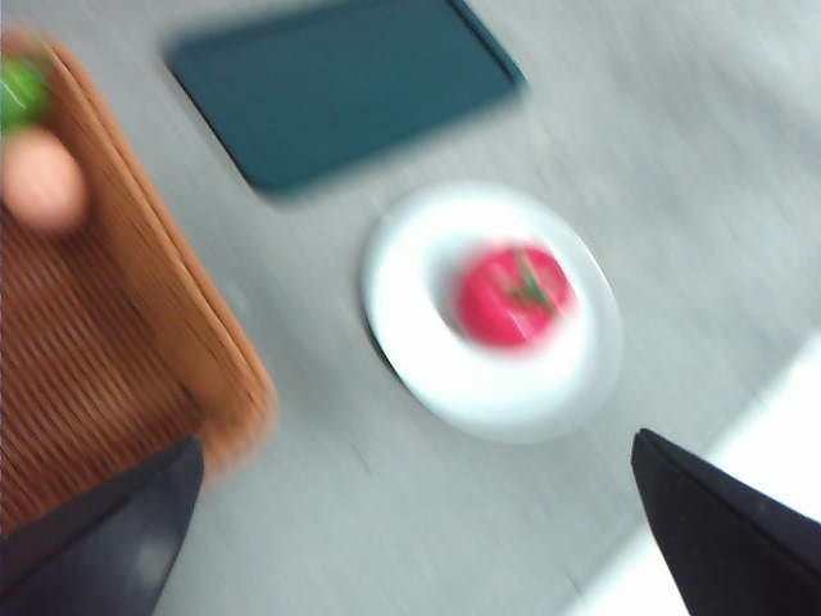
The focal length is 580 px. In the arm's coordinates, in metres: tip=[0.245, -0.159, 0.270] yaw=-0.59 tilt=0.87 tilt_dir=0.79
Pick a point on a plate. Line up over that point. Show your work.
Plate: pixel (411, 334)
Spot straight below the gripper: (331, 560)
Offset right in the picture ≈ 0.043 m
Offset up in the picture ≈ 0.142 m
Picture right, in the arm's axes = (cos(yaw), sin(yaw)) = (cos(-0.59), sin(-0.59)) = (0.831, -0.556)
Picture up, in the arm's axes = (-sin(yaw), cos(yaw)) = (0.556, 0.831)
Move = offset right * picture right + offset up * picture up = 0.043 * (0.831, -0.556) + 0.142 * (0.556, 0.831) = (0.115, 0.094) m
Goal = tip + move = (0.245, -0.159) + (0.115, 0.094) = (0.360, -0.065) m
Length of the move = sqrt(0.115^2 + 0.094^2) = 0.149 m
Lined up before the move (within 0.02 m)? 0.149 >= 0.02, so no
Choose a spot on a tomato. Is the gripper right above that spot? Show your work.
Tomato: pixel (515, 295)
Spot straight below the gripper: (331, 560)
Offset right in the picture ≈ 0.101 m
Offset up in the picture ≈ 0.152 m
Picture right, in the arm's axes = (cos(yaw), sin(yaw)) = (cos(-0.59), sin(-0.59)) = (0.831, -0.556)
Picture up, in the arm's axes = (-sin(yaw), cos(yaw)) = (0.556, 0.831)
Move = offset right * picture right + offset up * picture up = 0.101 * (0.831, -0.556) + 0.152 * (0.556, 0.831) = (0.168, 0.070) m
Goal = tip + move = (0.245, -0.159) + (0.168, 0.070) = (0.413, -0.089) m
Length of the move = sqrt(0.168^2 + 0.070^2) = 0.182 m
Lined up (within 0.02 m)? 0.182 >= 0.02, so no
